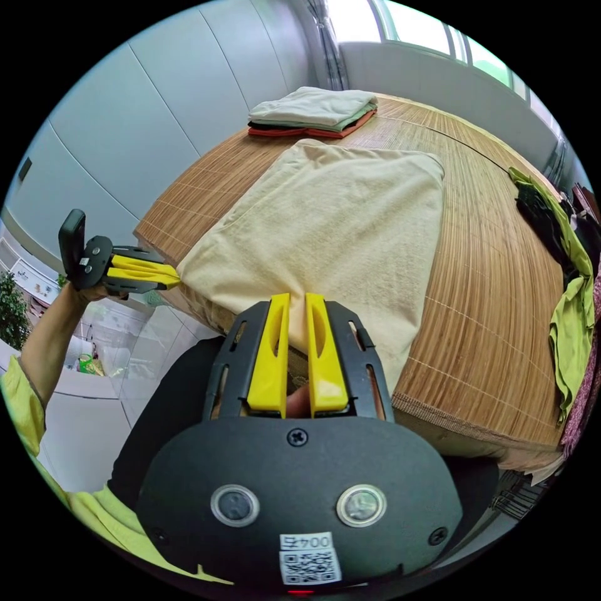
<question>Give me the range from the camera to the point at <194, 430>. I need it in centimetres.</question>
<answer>~4.5 cm</answer>
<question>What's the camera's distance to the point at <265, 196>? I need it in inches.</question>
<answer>~11.1 in</answer>
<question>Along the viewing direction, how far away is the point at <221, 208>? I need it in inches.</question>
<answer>~13.8 in</answer>
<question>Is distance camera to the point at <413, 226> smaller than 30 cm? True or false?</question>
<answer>true</answer>
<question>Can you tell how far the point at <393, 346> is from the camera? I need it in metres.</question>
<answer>~0.175 m</answer>
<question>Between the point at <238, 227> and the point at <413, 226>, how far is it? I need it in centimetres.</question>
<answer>~28.1 cm</answer>
